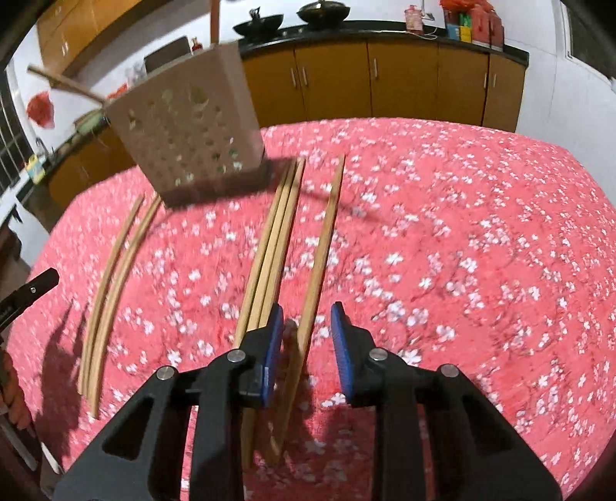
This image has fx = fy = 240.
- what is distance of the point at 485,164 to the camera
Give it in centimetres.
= 20.7
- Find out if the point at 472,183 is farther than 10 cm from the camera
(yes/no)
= Yes.
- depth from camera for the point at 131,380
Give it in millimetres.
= 118
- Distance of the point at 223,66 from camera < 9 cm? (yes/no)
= No.
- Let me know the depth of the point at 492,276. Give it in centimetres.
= 12.7
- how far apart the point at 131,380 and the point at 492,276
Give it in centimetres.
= 26.9
